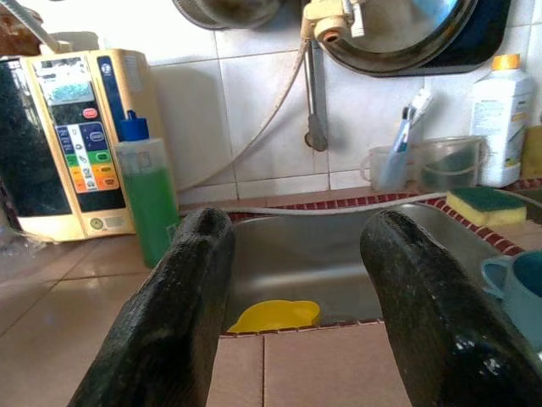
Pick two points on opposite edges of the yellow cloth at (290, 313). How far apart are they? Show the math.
Real size ≈ 12.4 cm
Edges: (237, 319), (321, 311)
Apparent size = sqrt((321 - 237)^2 + (319 - 311)^2) = 84 px
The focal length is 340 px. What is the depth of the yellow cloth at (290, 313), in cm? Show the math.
Distance = focal length * real size / apparent size = 340 * 12.4 / 84 = 50.2 cm
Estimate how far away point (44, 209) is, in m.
0.513
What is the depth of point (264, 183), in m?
0.694
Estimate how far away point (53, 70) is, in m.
0.449
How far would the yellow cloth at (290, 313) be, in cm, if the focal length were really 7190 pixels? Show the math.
Distance = focal length * real size / apparent size = 7190 * 12.4 / 84 = 1061.4 cm
